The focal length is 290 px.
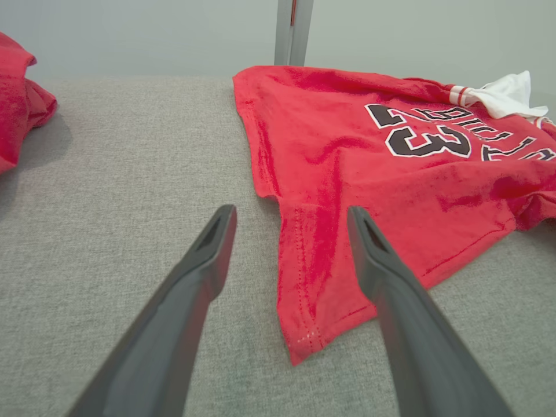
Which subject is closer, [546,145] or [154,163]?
[154,163]

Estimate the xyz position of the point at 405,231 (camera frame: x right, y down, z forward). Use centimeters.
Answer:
(8.4, 1.5, 18.4)

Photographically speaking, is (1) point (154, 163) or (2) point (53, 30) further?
(2) point (53, 30)

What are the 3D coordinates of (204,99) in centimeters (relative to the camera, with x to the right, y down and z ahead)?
(-8.3, -12.4, 31.7)

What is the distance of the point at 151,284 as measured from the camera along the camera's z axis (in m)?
0.160

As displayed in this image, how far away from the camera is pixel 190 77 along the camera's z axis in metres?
0.379

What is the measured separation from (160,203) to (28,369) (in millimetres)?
110

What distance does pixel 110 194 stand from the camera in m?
0.201

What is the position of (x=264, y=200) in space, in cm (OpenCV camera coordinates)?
(-1.0, -0.6, 20.8)

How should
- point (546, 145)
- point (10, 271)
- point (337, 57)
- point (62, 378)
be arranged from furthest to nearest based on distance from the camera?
point (337, 57), point (546, 145), point (10, 271), point (62, 378)

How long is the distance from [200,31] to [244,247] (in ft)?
1.967

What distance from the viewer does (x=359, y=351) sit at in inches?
5.88

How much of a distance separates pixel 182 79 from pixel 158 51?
322 millimetres

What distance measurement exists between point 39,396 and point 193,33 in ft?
2.183

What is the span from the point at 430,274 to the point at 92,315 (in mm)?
191

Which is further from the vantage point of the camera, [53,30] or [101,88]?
[53,30]

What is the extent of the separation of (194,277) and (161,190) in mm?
149

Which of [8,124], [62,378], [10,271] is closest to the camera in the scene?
[62,378]

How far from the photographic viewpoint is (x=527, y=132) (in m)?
0.278

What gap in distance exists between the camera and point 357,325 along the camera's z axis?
0.148m

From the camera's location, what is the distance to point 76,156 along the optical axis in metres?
0.227

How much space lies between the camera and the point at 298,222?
0.172 meters

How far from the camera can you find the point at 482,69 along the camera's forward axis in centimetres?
78.2
